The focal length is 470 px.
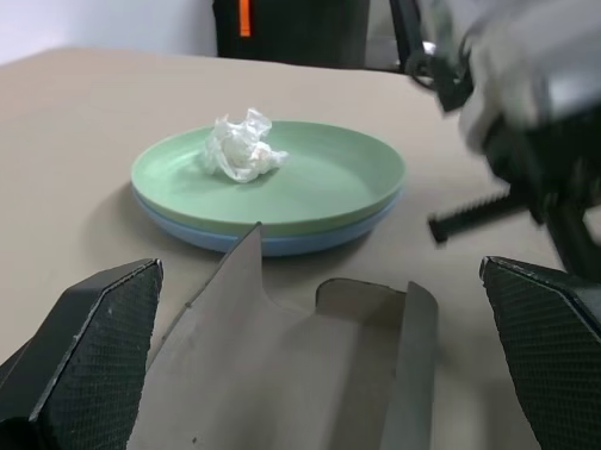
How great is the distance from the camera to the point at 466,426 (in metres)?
0.18

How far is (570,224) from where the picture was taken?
6.40 inches

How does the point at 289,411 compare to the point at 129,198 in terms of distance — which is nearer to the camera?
the point at 289,411

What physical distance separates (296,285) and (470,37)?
0.15 metres

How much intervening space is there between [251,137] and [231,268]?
0.485 ft

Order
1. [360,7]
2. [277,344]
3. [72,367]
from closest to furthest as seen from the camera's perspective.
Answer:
[72,367] < [277,344] < [360,7]

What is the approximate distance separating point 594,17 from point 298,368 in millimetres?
161

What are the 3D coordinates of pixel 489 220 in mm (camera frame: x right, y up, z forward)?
(74, 2, 186)

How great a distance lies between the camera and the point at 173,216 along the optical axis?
0.862 feet

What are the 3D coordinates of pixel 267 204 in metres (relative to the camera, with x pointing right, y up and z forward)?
(-0.023, 0.014, 0.323)

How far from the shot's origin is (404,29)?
103.3cm

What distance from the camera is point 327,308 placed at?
233mm

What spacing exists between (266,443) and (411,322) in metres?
0.08

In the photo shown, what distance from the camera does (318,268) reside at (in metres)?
0.27

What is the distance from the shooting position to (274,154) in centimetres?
36.1

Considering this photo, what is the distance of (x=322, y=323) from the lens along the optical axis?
0.751 ft

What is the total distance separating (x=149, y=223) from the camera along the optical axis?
0.31 meters

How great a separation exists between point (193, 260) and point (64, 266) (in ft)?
0.25

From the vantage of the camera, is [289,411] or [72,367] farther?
[289,411]

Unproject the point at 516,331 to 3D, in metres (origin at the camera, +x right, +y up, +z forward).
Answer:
(0.041, -0.020, 0.089)

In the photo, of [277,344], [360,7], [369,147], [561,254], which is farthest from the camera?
[360,7]

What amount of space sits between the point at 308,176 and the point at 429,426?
0.22 metres

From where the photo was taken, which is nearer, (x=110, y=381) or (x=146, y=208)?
(x=110, y=381)
